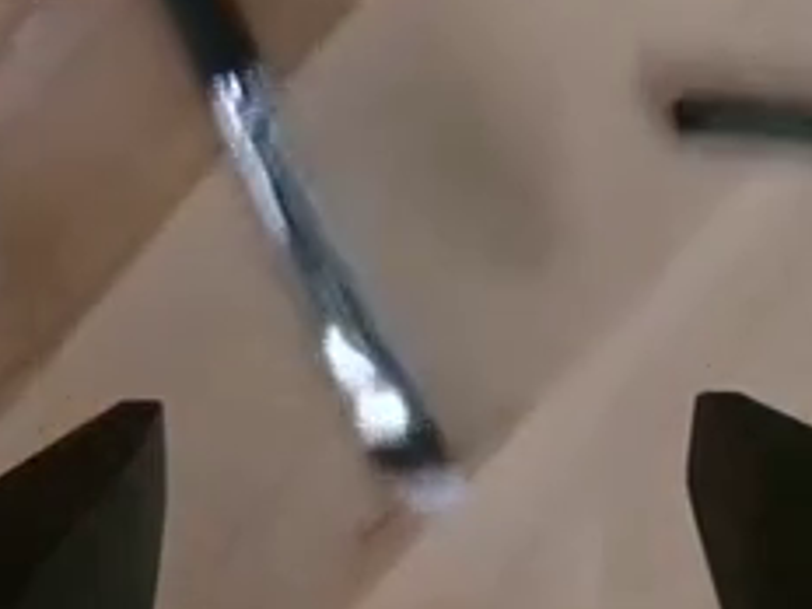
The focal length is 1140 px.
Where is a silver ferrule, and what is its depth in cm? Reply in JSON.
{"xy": [376, 386], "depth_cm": 12.5}
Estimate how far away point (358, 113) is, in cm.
12.0
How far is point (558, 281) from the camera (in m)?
0.125
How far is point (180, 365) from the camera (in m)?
0.122
